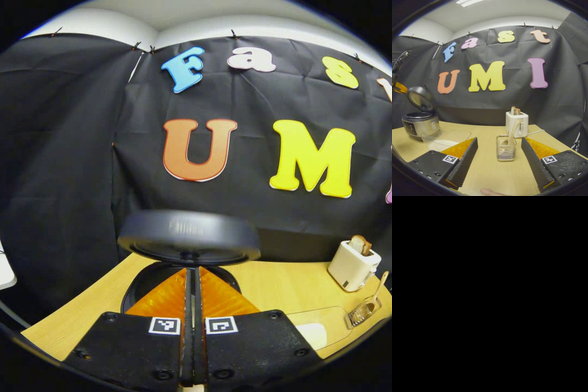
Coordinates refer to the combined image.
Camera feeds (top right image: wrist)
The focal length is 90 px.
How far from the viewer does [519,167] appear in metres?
0.195

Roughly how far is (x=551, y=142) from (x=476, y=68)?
874 mm

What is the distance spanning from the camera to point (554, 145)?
0.941ft

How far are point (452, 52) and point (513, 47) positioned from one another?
2.512ft

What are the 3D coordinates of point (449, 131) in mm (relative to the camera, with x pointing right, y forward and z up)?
(-297, 556, -266)

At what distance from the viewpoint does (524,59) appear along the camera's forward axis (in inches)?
26.33

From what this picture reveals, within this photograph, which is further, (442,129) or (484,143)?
(442,129)

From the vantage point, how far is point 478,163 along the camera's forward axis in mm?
233

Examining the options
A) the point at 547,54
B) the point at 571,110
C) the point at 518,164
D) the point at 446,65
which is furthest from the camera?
the point at 446,65

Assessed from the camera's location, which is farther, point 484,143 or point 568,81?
point 568,81

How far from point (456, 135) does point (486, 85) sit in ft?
1.644

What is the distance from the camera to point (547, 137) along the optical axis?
39.0 centimetres

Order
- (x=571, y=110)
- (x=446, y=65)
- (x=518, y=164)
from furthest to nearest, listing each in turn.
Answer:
(x=446, y=65) > (x=571, y=110) > (x=518, y=164)

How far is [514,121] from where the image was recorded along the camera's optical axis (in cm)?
45.3

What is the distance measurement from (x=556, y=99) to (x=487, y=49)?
852 mm

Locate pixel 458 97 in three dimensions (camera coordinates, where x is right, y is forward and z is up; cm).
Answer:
(-30.7, 83.0, 1.0)

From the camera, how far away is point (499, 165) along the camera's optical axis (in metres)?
0.221

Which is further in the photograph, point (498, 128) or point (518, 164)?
point (498, 128)

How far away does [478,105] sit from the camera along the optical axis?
76.0 cm

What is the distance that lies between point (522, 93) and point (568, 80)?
44.6 centimetres

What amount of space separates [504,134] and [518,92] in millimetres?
365

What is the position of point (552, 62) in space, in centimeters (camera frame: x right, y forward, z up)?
(51.5, 57.6, 36.3)

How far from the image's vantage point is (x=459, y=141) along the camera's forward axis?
419 mm
